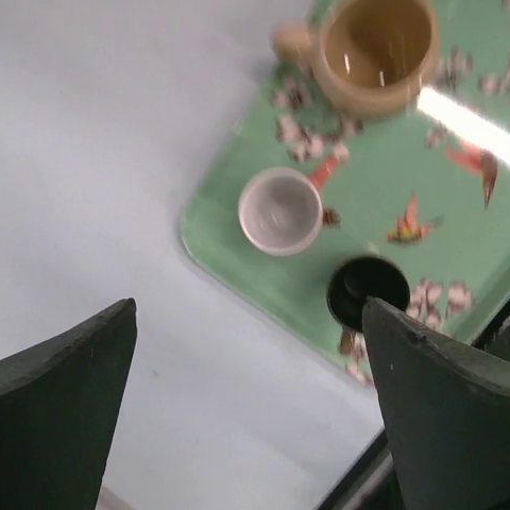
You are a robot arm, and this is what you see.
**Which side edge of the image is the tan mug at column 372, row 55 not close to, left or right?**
left

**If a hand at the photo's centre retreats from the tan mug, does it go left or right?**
left

